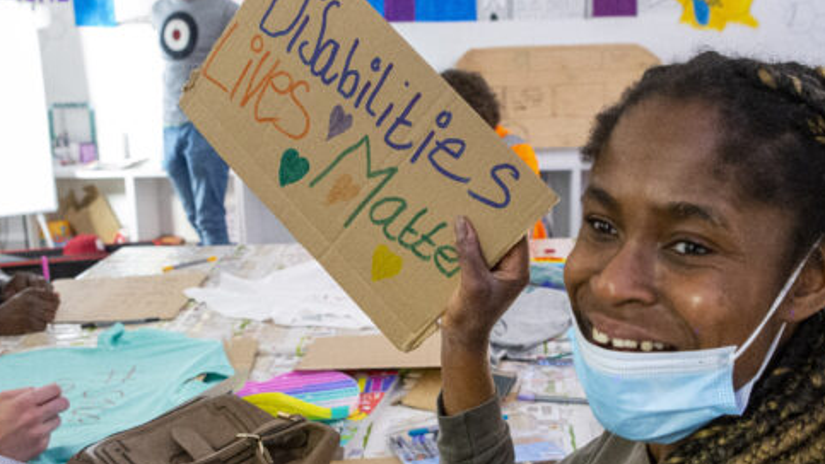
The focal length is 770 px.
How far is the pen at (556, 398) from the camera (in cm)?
150.3
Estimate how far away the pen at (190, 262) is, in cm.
249.1
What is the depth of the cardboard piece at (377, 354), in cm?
163.8
